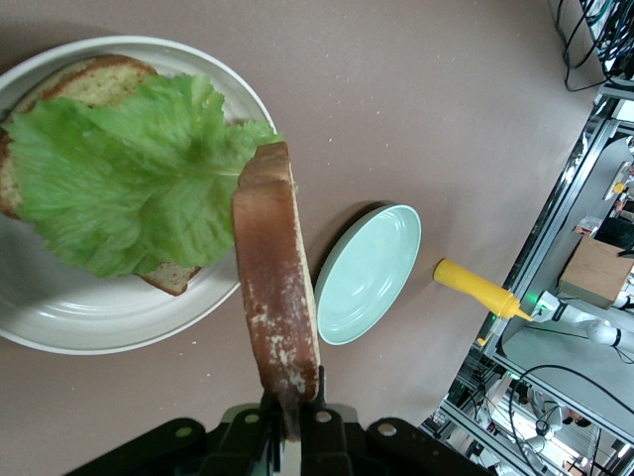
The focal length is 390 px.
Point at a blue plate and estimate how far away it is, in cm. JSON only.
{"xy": [367, 270], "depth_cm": 52.2}
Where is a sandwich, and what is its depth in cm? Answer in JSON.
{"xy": [124, 159], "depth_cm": 19.8}
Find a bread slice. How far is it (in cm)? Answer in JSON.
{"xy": [278, 297], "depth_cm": 10.8}
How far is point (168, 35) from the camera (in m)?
0.225
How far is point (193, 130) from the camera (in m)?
0.218
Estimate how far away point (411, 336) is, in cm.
82.8
